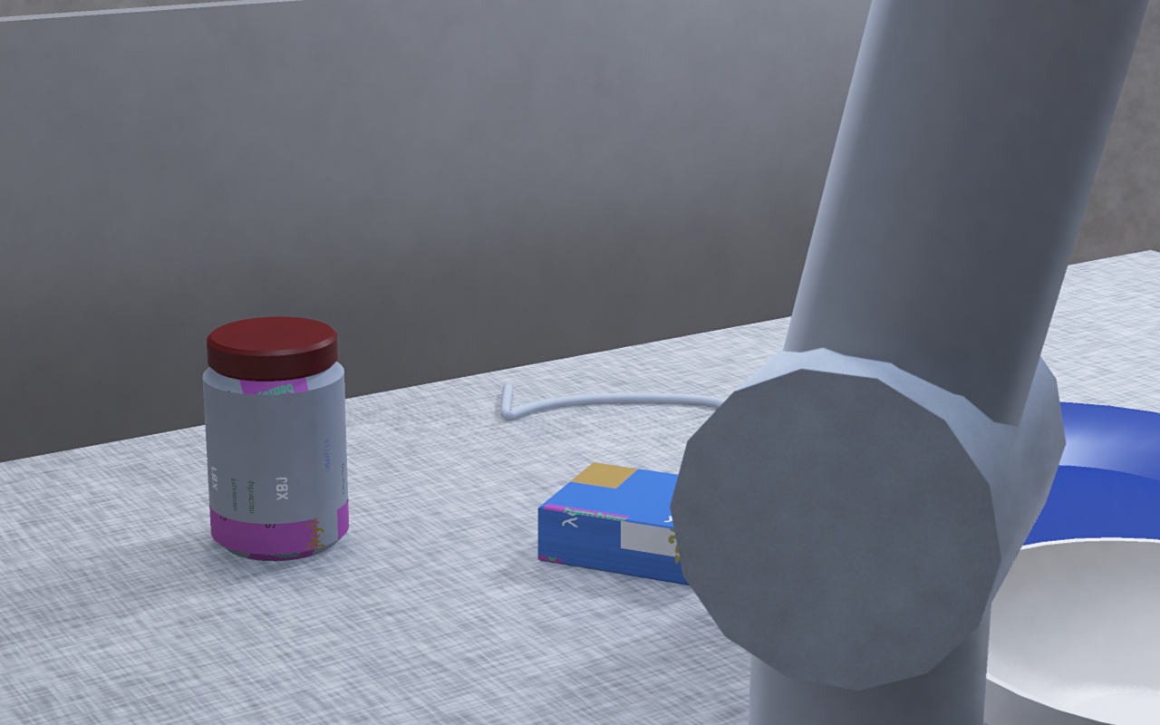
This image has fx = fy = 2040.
If I'm looking through this camera, how far away is the box at pixel x=613, y=523 in m? Return JSON.

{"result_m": 0.95}

Camera-to-jar at pixel x=275, y=438 range in m? Return JSON.

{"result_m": 0.95}

how far between the jar at pixel x=275, y=438 and point x=307, y=306
(Unit: m) Return JSON.

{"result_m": 0.45}

So how far away from us is point x=669, y=101 in this picture in m? Return JSON.

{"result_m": 1.52}

Report the depth value at point x=124, y=4. (Unit: m) Return JSON.

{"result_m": 4.04}

Give the 3D distance separating point x=633, y=589 and point x=866, y=705. (Unit: m) Return JSON.

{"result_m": 0.33}

